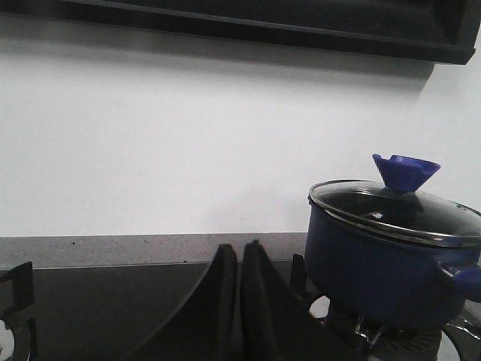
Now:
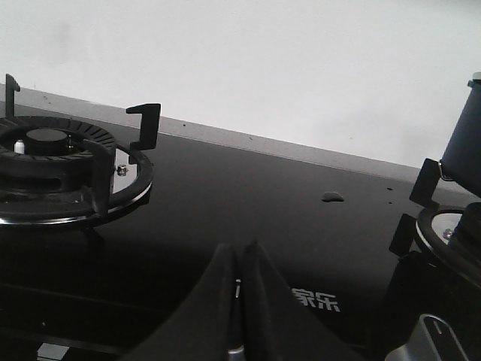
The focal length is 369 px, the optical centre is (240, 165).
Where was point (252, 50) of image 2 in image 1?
[130, 160]
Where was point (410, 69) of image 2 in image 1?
[278, 152]
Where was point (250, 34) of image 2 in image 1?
[125, 146]
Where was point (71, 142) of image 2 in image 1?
out of view
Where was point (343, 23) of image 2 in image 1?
[210, 124]
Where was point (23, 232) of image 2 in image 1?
out of view
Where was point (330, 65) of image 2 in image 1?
[207, 161]
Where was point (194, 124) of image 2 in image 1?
[84, 238]
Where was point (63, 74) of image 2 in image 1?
out of view
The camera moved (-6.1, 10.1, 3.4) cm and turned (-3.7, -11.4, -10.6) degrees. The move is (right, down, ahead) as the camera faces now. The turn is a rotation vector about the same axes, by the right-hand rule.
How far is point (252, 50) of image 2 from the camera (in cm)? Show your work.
Same point in image 1: (130, 160)
Lens distortion: small
With the camera's turn undone = (130, 160) rotated by (3.7, 11.4, 10.6) degrees = (211, 124)
Parallax in y = 124 - 50 = 74 px
Pixels from centre = 124 - 165 = -41 px
Depth = (focal length * move down - pixels from centre * move ahead) / parallax = (369 * 10.1 - (-41) * 3.4) / 74 = (3726.9 - (-139.4)) / 74 = 3866.3 / 74 = 52.2 cm
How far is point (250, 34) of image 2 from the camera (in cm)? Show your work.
Same point in image 1: (125, 146)
Lens distortion: small
With the camera's turn undone = (125, 146) rotated by (3.7, 11.4, 10.6) degrees = (208, 110)
Parallax in y = 110 - 34 = 76 px
Pixels from centre = 110 - 165 = -55 px
Depth = (focal length * move down - pixels from centre * move ahead) / parallax = (369 * 10.1 - (-55) * 3.4) / 76 = (3726.9 - (-187)) / 76 = 3913.9 / 76 = 51.5 cm
